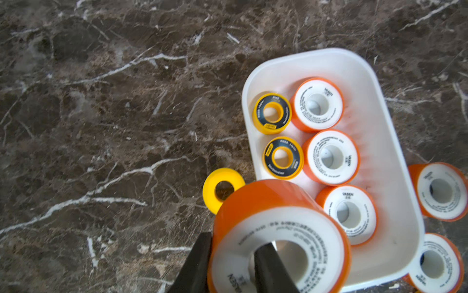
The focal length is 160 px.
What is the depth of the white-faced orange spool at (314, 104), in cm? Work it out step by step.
True size ≈ 7.4 cm
Edges: (291, 106), (343, 102)
Apparent size = √((343 − 291)² + (106 − 102)²) = 52 px
Depth = focal length × true size ÷ apparent size = 160 × 7.4 ÷ 52 = 22.8 cm
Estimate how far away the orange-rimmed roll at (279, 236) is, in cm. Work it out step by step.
True size ≈ 6.5 cm
Edges: (213, 236), (346, 236)
Apparent size = 346 − 213 = 133 px
Depth = focal length × true size ÷ apparent size = 160 × 6.5 ÷ 133 = 7.8 cm
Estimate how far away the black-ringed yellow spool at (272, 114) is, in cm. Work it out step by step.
True size ≈ 5.6 cm
Edges: (272, 93), (272, 133)
Apparent size = 133 − 93 = 40 px
Depth = focal length × true size ÷ apparent size = 160 × 5.6 ÷ 40 = 22.4 cm
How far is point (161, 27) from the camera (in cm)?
27.7
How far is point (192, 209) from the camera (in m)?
0.24
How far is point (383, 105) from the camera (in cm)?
18.9
